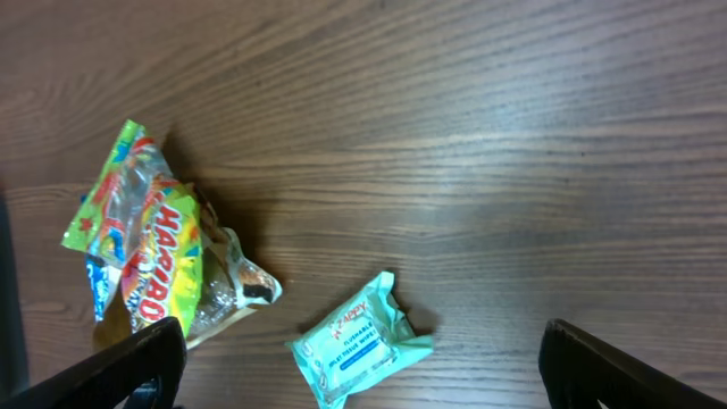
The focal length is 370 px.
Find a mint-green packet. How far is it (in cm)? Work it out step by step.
Pixel: (361, 345)
Edge pixels: (337, 309), (380, 380)
Apparent size = √((380 - 337)² + (380 - 309)²) = 83 px
True size ≈ 6.3 cm
Distance from the camera = focal length × true size / apparent size = 370 × 6.3 / 83 = 28.1 cm
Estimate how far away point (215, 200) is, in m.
0.370
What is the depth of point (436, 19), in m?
0.269
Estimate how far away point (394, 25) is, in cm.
28.1
